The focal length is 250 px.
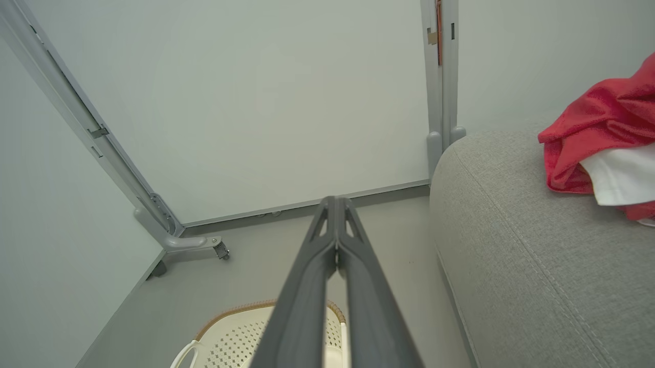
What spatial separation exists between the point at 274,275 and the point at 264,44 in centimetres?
63.6

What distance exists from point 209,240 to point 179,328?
26.9 centimetres

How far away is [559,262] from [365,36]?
591 millimetres

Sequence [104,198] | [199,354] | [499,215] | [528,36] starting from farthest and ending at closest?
[104,198]
[528,36]
[199,354]
[499,215]

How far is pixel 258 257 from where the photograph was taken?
0.82m

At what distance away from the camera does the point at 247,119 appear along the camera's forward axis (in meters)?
0.73

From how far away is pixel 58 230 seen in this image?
57.2 cm

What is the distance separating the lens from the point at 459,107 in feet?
2.23

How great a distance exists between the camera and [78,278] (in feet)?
1.95

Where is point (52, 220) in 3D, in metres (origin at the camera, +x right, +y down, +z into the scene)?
(-0.654, 0.088, 0.565)

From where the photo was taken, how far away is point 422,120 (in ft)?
2.32

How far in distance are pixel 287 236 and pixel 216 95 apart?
1.627ft

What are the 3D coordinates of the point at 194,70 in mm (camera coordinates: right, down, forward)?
(-359, -306, 669)

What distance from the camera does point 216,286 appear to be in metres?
0.77

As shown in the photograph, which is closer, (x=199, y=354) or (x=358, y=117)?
(x=199, y=354)

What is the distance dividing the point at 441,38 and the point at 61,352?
1160mm

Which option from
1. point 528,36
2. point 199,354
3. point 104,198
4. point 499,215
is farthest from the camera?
point 104,198

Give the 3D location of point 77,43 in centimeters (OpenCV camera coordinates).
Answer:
(-67.7, -38.3, 63.9)

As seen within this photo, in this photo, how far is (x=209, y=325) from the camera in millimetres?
483

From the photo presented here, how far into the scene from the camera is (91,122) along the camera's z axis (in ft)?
2.43

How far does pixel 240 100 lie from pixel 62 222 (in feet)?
1.76

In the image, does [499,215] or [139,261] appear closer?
[499,215]
